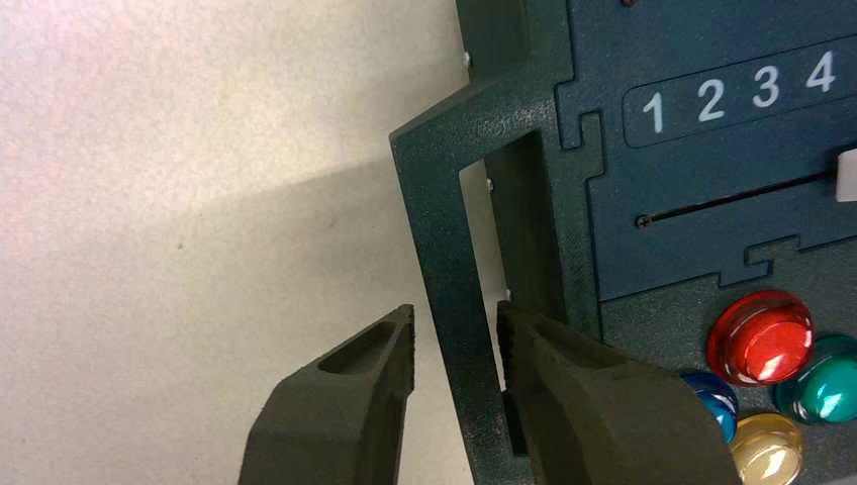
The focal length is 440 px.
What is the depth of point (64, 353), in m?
0.20
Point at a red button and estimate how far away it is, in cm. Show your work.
Pixel: (760, 337)
Opposite edges: (759, 292), (759, 385)
Size in the image = 385 - 292 = 93 px
Actual size: about 2.8 cm
Distance from the camera = focal length * actual size / size in the image = 440 * 2.8 / 93 = 13.2 cm
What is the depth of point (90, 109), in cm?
17.4
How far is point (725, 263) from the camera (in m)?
0.12
